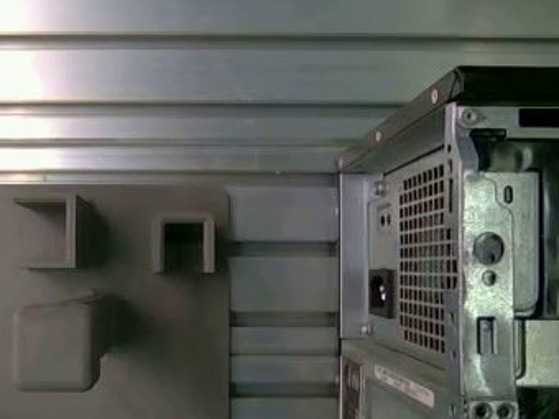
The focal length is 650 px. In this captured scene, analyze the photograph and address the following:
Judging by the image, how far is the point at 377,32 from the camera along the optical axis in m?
0.39

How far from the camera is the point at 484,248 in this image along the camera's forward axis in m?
0.21

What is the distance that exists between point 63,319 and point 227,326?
0.15m

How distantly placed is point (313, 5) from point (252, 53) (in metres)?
0.04

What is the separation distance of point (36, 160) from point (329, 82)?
174 mm

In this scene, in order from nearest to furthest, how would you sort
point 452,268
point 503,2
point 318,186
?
1. point 452,268
2. point 318,186
3. point 503,2

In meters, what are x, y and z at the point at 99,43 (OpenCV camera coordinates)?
(-0.104, -0.097, 0.371)

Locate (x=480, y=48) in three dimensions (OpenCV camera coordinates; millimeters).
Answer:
(115, -93, 400)

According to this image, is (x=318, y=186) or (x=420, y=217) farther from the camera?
(x=318, y=186)

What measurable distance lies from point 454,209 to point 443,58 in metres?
0.21

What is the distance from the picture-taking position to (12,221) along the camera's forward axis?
0.35 m

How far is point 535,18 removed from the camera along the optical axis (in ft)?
1.33

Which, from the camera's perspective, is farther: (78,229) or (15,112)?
(15,112)

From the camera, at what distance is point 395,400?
26.7 centimetres

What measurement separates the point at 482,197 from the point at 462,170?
0.01 metres

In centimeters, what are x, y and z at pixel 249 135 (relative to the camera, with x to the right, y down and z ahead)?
(-1.8, -4.2, 37.7)

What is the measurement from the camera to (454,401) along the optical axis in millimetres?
209

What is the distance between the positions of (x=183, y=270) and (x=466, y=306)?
18.2 cm

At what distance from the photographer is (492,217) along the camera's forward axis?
0.21 meters

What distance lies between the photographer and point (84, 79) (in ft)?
1.21

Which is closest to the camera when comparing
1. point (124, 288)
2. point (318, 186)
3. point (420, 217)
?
point (420, 217)

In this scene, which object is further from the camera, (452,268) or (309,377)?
(309,377)

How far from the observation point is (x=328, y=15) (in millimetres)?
390
